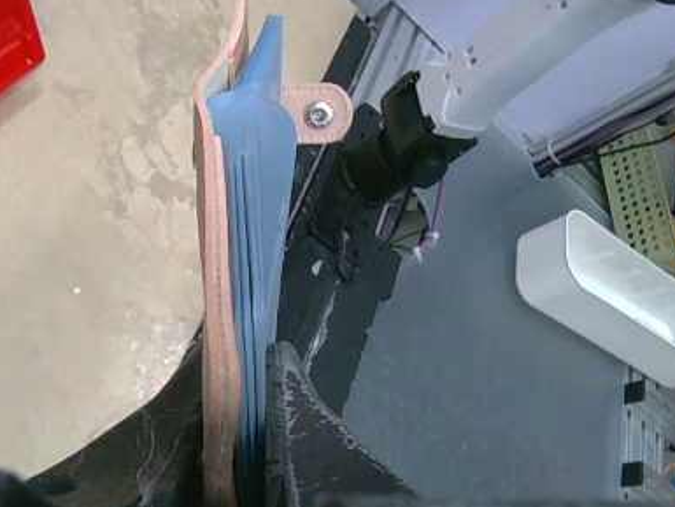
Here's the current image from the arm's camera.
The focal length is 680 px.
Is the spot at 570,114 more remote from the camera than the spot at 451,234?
Yes.
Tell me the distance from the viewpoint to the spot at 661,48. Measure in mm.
835 millimeters.
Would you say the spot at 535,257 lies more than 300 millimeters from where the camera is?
Yes.
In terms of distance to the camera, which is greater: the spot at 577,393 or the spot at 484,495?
The spot at 577,393.
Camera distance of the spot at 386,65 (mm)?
839 millimeters.
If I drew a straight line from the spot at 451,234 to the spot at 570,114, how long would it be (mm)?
288 millimeters.
